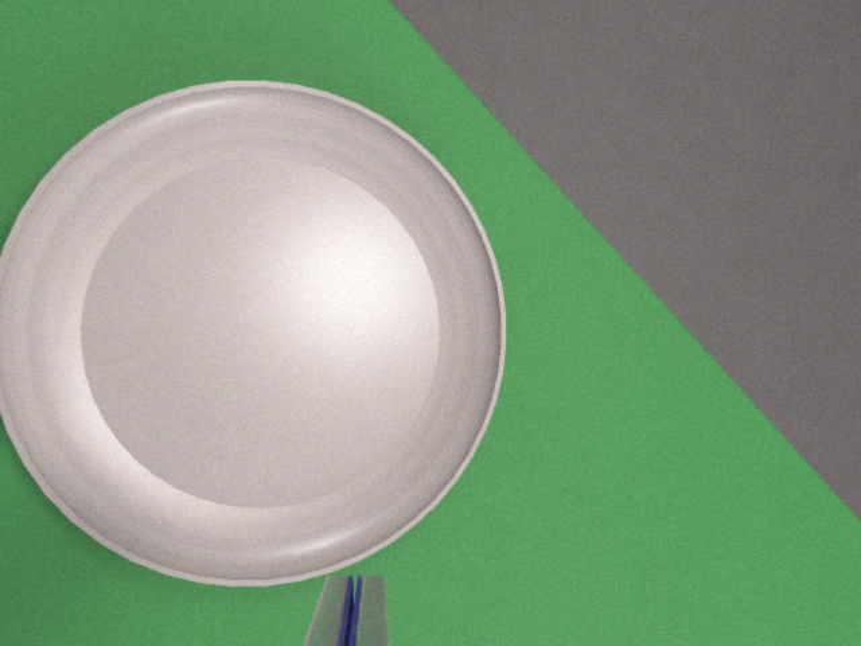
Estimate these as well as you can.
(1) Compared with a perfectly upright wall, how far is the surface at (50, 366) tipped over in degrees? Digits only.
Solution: 70
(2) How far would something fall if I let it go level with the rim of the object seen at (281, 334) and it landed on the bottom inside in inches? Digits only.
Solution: 0.6
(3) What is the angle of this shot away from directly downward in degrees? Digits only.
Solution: 20
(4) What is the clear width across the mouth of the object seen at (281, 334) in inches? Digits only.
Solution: 8.4
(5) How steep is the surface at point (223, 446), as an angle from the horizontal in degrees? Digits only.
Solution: 0
